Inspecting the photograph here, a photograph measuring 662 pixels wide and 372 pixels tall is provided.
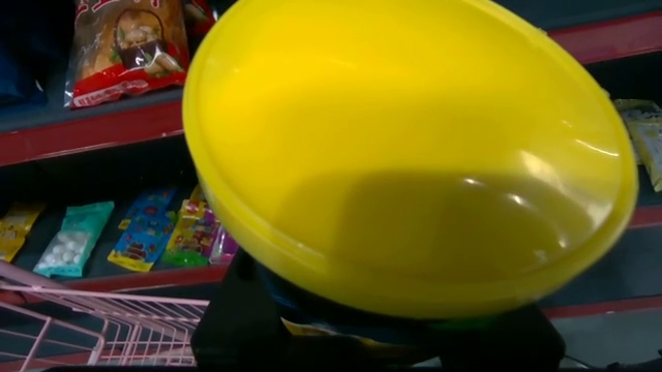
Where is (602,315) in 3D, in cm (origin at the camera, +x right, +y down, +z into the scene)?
(78.1, 36.0, 96.9)

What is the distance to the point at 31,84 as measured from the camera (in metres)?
0.469

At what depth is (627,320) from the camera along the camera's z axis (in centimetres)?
95.7

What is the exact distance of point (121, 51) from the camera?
1.329ft

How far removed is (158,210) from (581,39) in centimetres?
84.6

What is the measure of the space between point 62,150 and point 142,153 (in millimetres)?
433

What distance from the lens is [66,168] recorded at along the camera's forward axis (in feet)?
2.932

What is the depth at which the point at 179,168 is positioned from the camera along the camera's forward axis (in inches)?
34.67

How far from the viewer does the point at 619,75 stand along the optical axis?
775mm

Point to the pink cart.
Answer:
[83,331]

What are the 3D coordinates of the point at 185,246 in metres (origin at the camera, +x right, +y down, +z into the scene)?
(-0.319, 0.121, 0.732)

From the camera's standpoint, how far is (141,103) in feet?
1.319

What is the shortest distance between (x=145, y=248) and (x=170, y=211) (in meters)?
0.107

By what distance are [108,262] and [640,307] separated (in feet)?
4.613

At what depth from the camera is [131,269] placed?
72.9 centimetres

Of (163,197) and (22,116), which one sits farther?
(163,197)

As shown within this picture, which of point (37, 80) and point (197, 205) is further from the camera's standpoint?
point (197, 205)

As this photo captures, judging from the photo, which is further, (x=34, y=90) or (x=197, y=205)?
(x=197, y=205)
